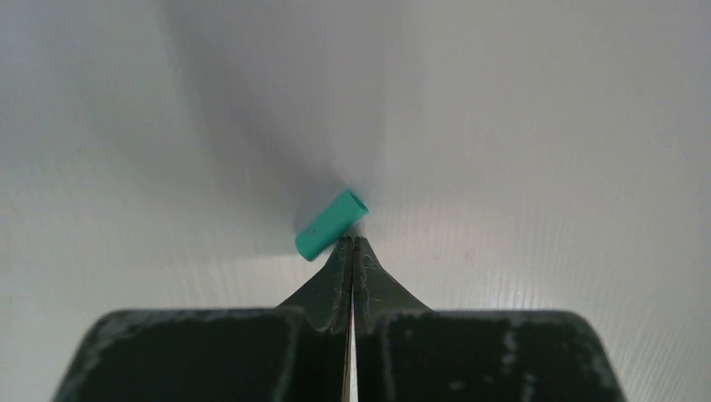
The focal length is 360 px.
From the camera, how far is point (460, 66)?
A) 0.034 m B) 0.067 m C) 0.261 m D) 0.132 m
D
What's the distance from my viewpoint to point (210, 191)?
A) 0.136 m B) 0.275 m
A
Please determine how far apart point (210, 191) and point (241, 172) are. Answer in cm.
1.4 cm
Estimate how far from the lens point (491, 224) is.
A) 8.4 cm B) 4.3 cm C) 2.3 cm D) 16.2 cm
D
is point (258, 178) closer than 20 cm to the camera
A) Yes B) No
A
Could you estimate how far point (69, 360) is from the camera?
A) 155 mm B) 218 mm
A
